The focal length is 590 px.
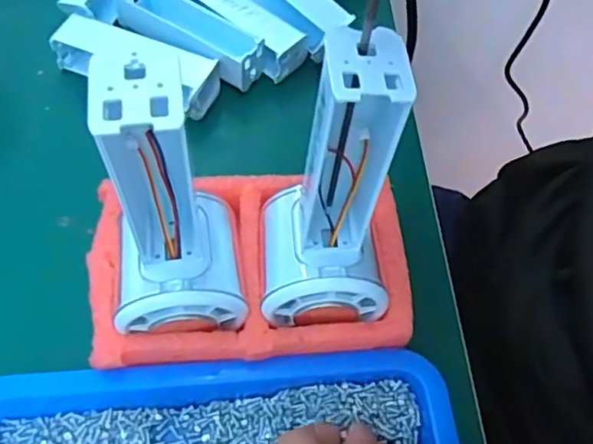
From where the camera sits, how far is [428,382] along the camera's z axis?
0.27 m

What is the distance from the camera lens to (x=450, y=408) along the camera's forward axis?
268 mm

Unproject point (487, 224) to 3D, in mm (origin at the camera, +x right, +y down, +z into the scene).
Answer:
(140, 2, 433)

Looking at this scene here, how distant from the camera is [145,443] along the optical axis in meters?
0.27

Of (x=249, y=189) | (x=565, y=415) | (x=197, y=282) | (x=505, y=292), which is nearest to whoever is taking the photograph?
(x=197, y=282)

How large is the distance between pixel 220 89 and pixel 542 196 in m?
0.23

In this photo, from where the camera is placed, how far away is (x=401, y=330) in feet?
0.87

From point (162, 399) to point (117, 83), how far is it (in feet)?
0.54

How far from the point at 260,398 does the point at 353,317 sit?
0.06m

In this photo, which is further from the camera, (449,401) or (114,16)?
(114,16)

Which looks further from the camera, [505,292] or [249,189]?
[505,292]

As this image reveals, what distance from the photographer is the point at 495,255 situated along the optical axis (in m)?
0.41

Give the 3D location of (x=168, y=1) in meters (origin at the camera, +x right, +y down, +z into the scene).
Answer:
(-0.084, -0.145, 0.386)

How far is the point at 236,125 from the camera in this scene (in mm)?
376

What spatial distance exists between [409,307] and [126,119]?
0.16 m

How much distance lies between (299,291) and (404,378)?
72 millimetres

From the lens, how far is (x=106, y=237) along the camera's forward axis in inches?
10.92

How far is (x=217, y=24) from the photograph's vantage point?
38.0 centimetres

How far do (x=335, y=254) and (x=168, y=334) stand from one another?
80mm

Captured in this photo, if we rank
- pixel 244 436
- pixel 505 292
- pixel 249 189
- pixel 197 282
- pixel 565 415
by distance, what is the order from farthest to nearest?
pixel 505 292 > pixel 565 415 > pixel 249 189 > pixel 244 436 > pixel 197 282

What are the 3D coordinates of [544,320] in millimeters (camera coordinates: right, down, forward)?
(149, 59, 354)

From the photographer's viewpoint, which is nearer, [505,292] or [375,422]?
[375,422]

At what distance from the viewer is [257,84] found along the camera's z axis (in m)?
0.39
